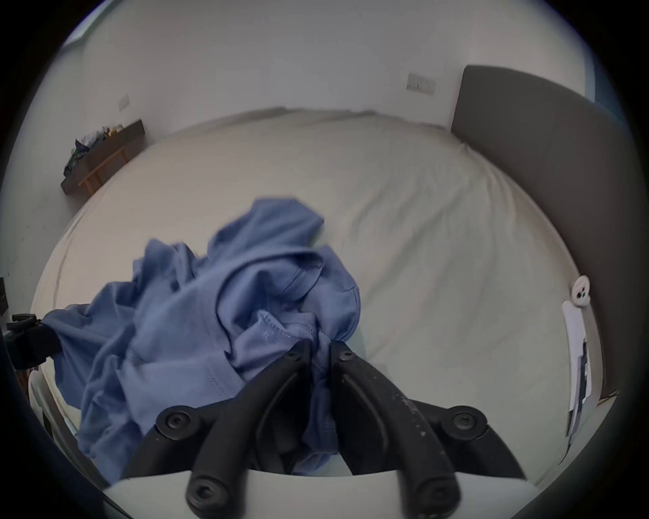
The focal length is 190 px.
sensor-to-point 424,296 distance - 7.6 in
distance from point 425,278 to point 268,187 - 11.3 in
farther from lens, point 268,187 or point 416,260 - Point 268,187
